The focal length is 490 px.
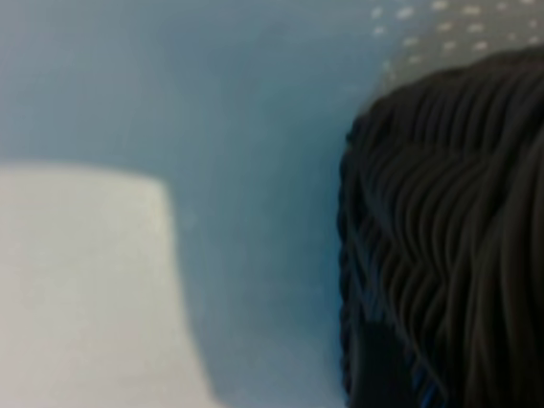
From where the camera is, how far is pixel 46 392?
0.294 feet

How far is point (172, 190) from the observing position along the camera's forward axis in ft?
0.277

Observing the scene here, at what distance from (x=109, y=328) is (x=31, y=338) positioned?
0.041ft

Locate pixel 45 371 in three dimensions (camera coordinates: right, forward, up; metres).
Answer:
(-0.039, 0.087, -0.029)

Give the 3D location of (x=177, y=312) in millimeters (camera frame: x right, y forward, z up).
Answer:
(-18, 95, -21)

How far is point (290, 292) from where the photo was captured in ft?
0.354

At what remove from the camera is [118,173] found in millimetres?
79

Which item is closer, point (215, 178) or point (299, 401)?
point (215, 178)

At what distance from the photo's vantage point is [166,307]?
0.093m

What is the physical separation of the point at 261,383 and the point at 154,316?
0.126ft

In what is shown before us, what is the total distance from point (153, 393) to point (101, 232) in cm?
3.9

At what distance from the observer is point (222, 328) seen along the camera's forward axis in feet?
0.340

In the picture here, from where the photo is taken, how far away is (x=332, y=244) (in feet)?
0.350

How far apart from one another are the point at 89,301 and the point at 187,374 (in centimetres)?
3.0

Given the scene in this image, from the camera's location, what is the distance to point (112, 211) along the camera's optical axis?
0.265 feet

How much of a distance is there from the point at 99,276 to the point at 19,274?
0.012 meters

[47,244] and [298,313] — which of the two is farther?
[298,313]

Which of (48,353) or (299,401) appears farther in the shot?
(299,401)

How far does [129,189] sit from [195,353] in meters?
0.041

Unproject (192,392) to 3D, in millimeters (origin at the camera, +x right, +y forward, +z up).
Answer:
(-17, 108, -40)

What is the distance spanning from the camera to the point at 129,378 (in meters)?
0.096
